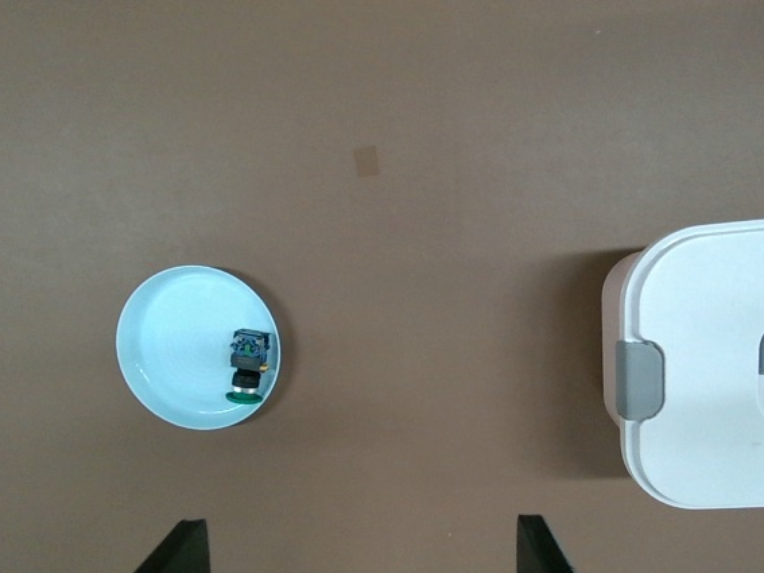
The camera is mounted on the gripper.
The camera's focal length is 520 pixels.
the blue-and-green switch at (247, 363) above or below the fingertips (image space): above
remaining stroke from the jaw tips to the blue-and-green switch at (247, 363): 39.7 cm
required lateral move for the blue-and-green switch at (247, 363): left
